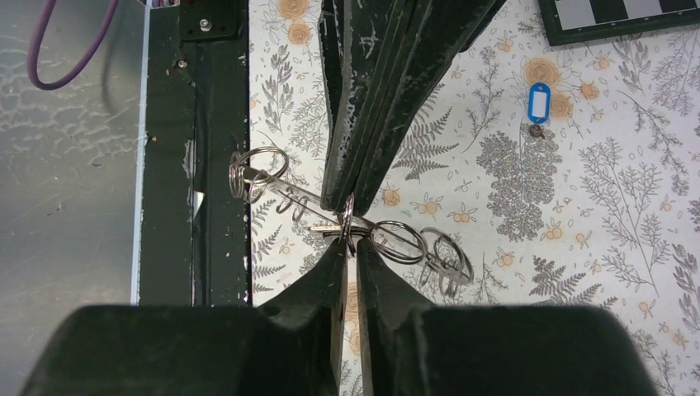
For someone standing in front of the camera and facing it, is the blue-tagged key seen at x=541, y=92 to their right or left?
left

To reach the blue-tagged key seen at x=541, y=92 from the image centre, should the gripper move towards or away from the image's right edge?
towards

